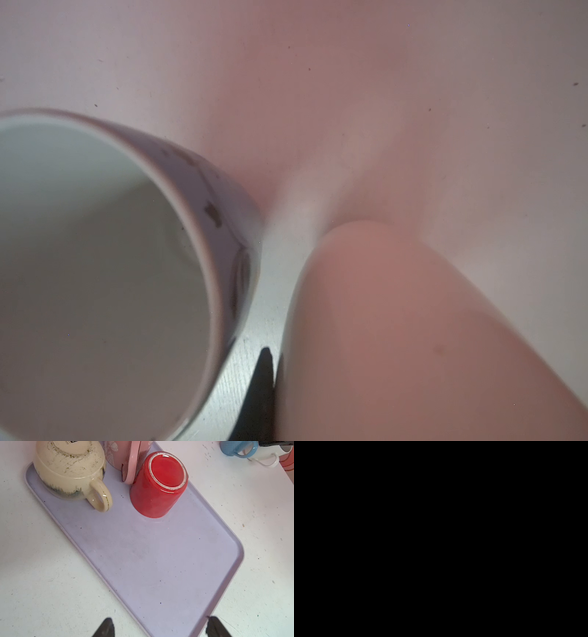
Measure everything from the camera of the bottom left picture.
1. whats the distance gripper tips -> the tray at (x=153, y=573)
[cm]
24.1 cm
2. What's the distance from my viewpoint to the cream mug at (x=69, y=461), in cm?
25.7 cm
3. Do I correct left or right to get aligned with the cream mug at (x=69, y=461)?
left
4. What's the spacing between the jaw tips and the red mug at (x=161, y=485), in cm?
23.5 cm
